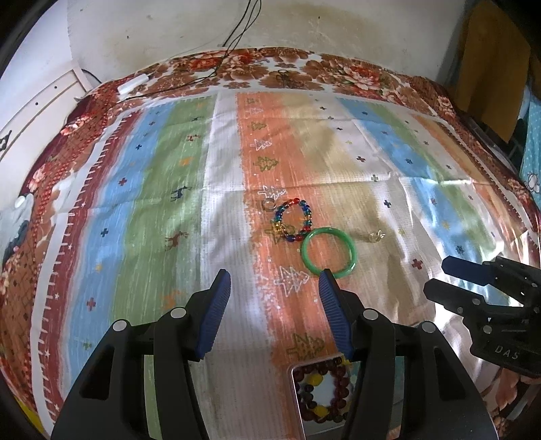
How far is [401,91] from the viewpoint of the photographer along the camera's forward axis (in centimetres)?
70.1

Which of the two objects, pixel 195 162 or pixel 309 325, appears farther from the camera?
pixel 195 162

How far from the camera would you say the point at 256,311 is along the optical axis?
0.211 meters

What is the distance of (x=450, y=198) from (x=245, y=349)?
1.643 feet

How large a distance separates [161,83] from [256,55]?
1.357ft

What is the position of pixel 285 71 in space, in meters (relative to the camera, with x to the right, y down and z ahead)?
(0.045, -0.591, 0.650)

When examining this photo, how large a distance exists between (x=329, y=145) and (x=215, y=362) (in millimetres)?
412

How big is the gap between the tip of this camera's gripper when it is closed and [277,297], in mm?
106

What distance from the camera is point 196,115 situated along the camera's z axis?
1.447 ft

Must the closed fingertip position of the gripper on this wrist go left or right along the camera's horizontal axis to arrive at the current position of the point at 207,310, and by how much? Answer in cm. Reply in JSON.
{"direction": "left", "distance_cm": 2.9}

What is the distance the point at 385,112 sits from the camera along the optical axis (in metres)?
0.566

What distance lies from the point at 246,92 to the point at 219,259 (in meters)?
0.525

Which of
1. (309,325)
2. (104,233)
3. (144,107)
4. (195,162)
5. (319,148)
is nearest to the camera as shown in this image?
(309,325)

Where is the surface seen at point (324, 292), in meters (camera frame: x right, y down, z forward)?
(0.028, 0.038, 0.109)

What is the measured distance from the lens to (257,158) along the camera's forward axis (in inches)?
14.13

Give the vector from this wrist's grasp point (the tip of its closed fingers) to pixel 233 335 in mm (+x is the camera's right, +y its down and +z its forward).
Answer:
(-43, 82, 62)

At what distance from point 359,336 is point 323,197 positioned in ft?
0.876

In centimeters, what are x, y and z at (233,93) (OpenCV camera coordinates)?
(-12.1, -38.7, 52.6)

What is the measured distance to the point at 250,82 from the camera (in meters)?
0.596

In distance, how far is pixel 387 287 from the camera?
235 millimetres

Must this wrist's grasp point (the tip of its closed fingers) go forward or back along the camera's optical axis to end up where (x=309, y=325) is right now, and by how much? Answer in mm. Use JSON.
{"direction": "forward", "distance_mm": 77}

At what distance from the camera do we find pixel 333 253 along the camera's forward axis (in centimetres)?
26.1

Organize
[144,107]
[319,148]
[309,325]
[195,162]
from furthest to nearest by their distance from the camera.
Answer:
[144,107] → [319,148] → [195,162] → [309,325]

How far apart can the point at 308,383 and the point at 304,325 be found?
0.067 m

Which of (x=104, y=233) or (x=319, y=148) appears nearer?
(x=104, y=233)

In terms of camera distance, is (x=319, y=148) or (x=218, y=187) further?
(x=319, y=148)

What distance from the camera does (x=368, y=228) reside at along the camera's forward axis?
0.941 feet
